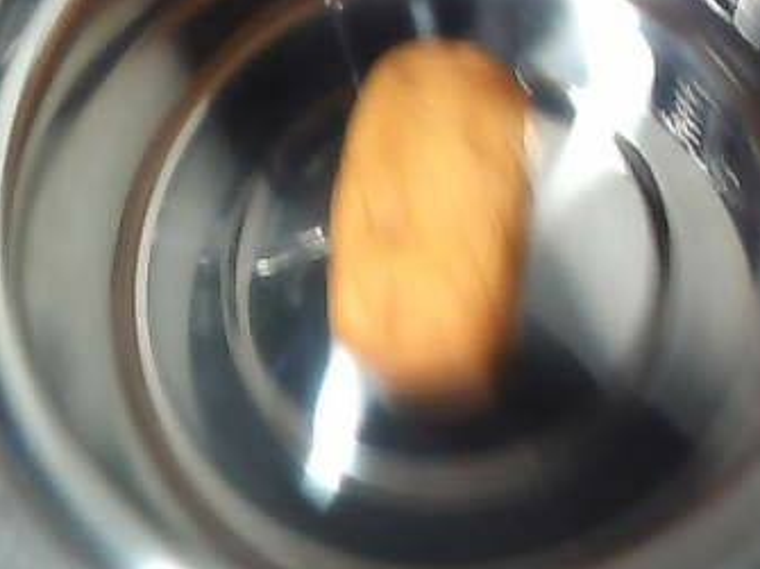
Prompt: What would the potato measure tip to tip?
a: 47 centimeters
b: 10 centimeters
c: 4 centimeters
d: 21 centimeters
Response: b

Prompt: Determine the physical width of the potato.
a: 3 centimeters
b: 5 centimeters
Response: b

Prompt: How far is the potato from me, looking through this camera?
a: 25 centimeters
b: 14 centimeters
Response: a

